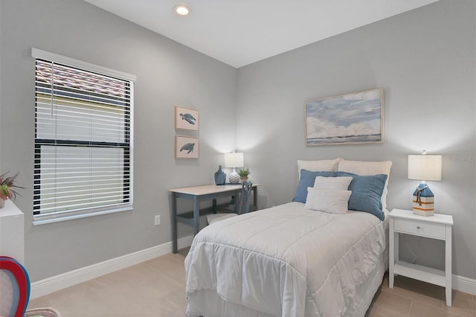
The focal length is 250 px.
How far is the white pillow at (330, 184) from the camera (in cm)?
256.6
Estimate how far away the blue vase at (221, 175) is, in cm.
363.5
